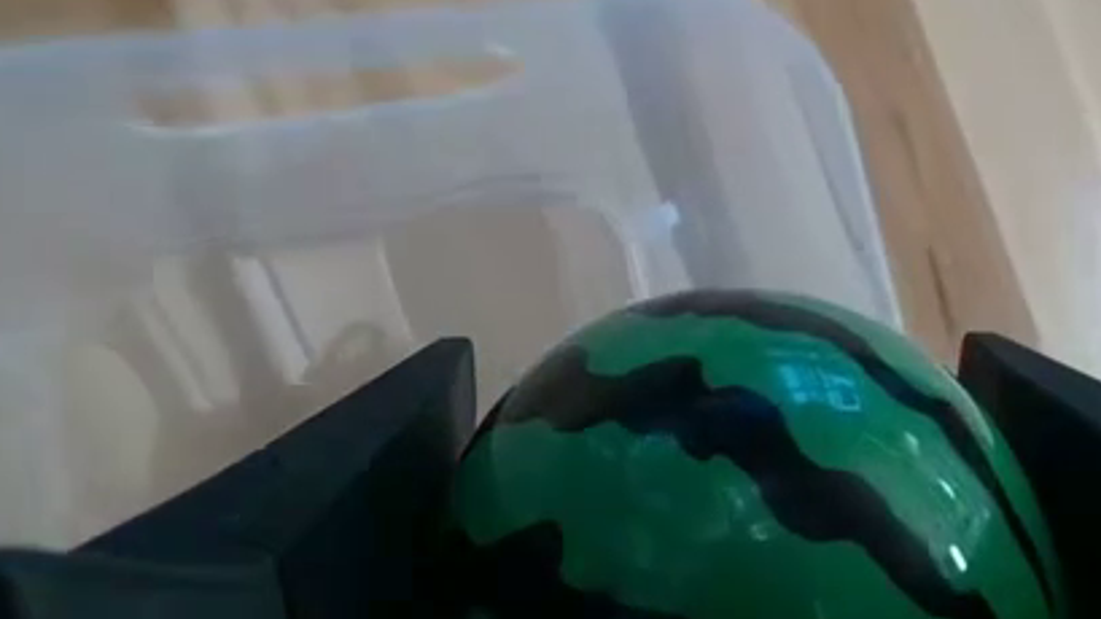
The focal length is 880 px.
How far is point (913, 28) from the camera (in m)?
0.24
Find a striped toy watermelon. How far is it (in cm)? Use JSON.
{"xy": [749, 480], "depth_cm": 6.7}
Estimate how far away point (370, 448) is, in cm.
7.7
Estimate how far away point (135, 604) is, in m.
0.05
